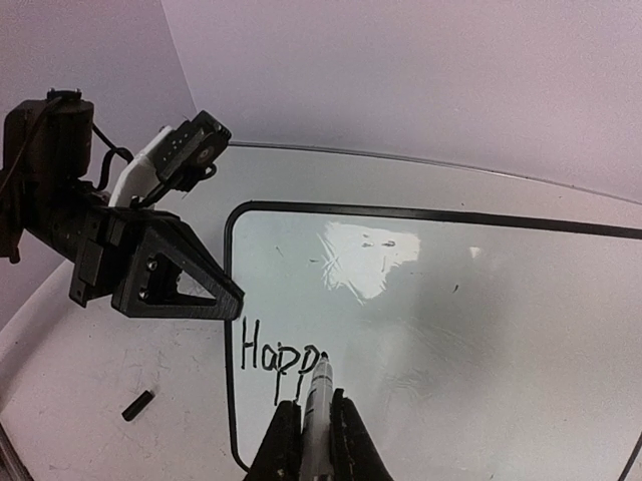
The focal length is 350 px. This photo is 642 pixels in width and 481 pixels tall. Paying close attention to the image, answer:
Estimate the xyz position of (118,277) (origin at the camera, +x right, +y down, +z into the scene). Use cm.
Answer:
(-12.5, 2.3, 19.8)

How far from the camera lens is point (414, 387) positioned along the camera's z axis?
0.606 feet

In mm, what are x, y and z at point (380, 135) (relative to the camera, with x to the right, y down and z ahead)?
(129, -203, 630)

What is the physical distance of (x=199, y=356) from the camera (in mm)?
355

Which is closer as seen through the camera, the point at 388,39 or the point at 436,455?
the point at 436,455

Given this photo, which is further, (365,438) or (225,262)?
(225,262)

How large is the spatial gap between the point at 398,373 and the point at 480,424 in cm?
6.5

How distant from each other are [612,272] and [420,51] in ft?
1.522

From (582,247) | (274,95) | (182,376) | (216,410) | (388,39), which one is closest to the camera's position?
(582,247)

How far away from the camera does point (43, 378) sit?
35.1 cm

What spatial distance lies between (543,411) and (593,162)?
19.16 inches

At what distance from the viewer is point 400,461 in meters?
0.189

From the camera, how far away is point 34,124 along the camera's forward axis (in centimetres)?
17.5

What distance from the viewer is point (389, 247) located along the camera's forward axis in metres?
0.180

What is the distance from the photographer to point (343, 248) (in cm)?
18.8

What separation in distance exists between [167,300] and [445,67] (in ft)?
1.683

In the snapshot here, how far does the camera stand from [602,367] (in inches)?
5.84

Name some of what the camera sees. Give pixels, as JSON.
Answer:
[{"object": "white marker", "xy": [319, 401]}]
